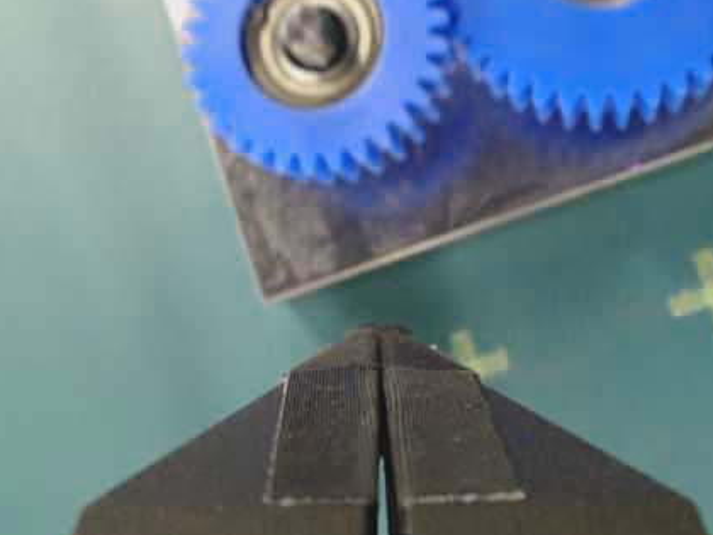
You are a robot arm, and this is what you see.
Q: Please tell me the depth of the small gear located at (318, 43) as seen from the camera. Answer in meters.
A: Somewhere near 0.248 meters.
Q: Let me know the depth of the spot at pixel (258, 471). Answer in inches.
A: Its depth is about 3.9 inches.
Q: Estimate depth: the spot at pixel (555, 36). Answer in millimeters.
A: Somewhere near 246 millimeters.
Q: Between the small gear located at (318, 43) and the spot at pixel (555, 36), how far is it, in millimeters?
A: About 52 millimeters, straight-line.
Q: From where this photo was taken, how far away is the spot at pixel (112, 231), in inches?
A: Roughly 12.8 inches from the viewpoint.
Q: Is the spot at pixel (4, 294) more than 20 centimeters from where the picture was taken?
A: yes
